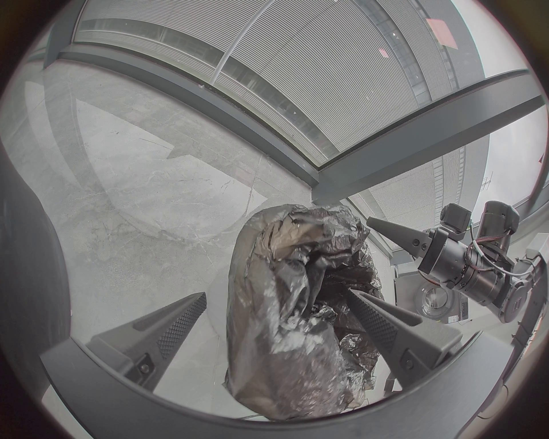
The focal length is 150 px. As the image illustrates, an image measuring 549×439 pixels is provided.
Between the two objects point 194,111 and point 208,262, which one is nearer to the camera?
point 208,262

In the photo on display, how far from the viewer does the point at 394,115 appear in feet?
1.139

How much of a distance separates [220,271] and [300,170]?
0.455m

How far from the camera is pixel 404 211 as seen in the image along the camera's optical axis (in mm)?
776

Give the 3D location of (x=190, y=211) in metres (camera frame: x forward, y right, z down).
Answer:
(0.285, -0.177, -0.019)

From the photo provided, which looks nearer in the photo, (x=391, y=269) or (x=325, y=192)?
(x=325, y=192)

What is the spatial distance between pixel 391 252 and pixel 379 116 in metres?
1.536

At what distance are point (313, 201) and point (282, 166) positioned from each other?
18.8 cm

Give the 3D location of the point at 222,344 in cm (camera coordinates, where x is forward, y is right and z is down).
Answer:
(23.5, -10.5, 25.0)

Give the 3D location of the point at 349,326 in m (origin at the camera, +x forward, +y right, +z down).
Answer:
(0.191, 0.119, 0.170)

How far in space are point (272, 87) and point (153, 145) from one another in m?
0.375

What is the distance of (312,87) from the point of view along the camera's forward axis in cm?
34.4

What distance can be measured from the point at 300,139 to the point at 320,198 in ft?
0.793

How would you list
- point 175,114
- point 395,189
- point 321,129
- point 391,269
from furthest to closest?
point 391,269 > point 395,189 > point 321,129 > point 175,114

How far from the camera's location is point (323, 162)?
1.973 feet

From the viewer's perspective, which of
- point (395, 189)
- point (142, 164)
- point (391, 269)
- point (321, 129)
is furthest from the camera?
point (391, 269)

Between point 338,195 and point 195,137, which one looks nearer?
point 195,137

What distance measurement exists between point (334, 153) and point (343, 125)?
0.130 meters

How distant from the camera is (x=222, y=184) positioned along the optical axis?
0.357 m

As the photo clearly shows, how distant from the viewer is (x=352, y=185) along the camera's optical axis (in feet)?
1.577

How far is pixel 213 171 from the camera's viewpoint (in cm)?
35.0

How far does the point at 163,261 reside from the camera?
223mm

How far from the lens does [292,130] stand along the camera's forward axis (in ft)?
1.627
